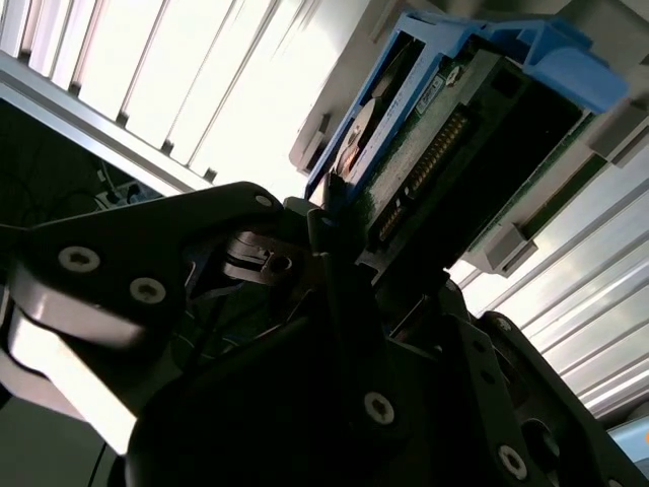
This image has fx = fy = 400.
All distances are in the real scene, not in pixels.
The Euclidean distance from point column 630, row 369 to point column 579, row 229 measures 186 mm.
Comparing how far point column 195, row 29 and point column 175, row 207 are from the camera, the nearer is point column 175, row 207.
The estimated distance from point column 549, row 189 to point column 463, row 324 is 252 mm.
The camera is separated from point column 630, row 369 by 402 mm.
